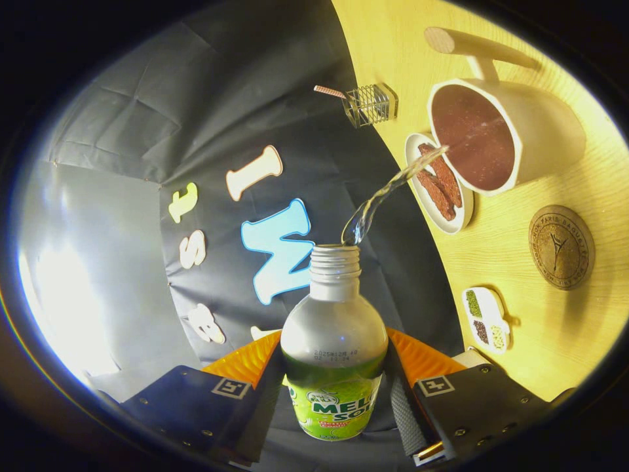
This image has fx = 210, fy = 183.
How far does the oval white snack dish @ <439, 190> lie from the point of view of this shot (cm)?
29.8

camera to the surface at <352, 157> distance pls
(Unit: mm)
675

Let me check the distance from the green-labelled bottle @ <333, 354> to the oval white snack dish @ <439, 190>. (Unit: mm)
322

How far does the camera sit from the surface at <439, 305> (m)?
0.511

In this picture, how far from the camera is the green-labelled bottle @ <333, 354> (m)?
0.088

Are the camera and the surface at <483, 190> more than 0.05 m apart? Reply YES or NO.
YES

